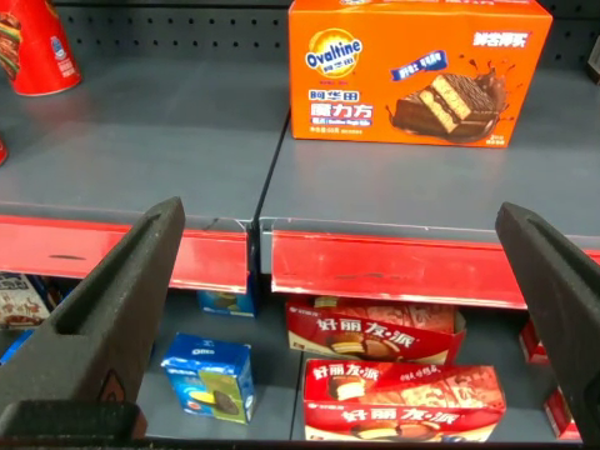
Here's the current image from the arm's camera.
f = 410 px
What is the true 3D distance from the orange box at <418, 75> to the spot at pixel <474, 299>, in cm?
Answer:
15
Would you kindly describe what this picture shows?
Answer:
A gripper's two dark fingers are in front of grey store shelves with red edge strips, holding boxes of packaged snacks.
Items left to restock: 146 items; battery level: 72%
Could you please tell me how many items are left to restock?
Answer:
There are 146 items left to restock.
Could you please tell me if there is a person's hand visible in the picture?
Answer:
No, there is no person's hand visible.
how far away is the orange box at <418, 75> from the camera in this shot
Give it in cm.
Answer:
28
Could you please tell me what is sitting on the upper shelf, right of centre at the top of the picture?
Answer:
An orange Ovaltine box
